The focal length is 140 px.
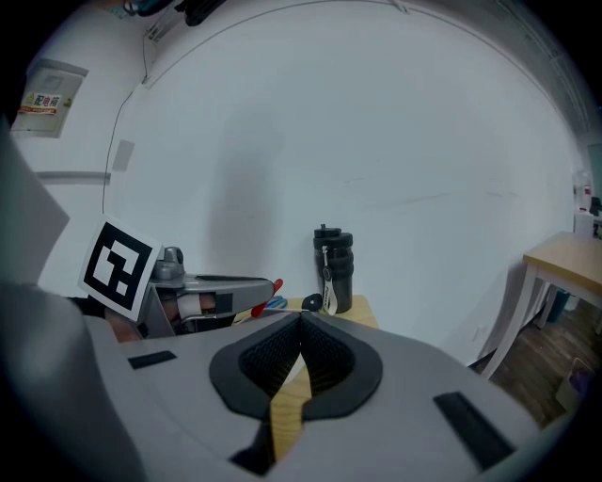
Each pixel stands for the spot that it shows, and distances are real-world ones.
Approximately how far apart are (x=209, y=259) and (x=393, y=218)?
22.12 inches

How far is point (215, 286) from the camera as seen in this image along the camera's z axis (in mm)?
120

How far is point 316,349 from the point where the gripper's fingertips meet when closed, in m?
0.036

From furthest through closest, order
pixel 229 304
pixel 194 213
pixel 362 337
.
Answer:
1. pixel 194 213
2. pixel 229 304
3. pixel 362 337

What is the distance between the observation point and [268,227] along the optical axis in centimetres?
37.4

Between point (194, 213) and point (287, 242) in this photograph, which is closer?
point (287, 242)

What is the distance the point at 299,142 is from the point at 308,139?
0.025m

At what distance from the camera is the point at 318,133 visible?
0.310 meters

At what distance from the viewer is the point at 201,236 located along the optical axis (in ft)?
1.370

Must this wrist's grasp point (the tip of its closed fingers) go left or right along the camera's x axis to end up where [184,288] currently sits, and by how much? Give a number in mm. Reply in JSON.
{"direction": "left", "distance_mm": 96}

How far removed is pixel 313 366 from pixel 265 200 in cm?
36.0

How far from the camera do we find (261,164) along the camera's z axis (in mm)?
347

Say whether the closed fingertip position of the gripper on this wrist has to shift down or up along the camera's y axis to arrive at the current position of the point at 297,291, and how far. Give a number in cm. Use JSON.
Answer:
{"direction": "down", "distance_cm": 8.6}

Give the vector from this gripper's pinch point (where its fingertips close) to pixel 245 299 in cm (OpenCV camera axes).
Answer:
(-5.3, 0.8, 3.4)

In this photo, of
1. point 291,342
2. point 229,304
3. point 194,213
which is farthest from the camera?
point 194,213

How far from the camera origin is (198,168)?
1.244 feet

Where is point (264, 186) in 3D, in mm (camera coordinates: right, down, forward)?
(-99, -148, 356)

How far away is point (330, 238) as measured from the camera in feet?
0.903

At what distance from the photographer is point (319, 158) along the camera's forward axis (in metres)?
0.322

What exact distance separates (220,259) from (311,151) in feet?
1.358

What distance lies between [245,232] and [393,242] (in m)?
0.401

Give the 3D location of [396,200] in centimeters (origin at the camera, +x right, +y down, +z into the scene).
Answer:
(23.3, -10.3, 30.8)

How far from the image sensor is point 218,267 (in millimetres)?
425

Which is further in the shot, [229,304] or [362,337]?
[229,304]

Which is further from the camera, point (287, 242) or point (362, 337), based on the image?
point (287, 242)

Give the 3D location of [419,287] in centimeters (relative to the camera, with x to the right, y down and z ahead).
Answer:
(33.5, 12.9, 33.1)

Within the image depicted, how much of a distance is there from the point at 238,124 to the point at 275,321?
19.97 inches
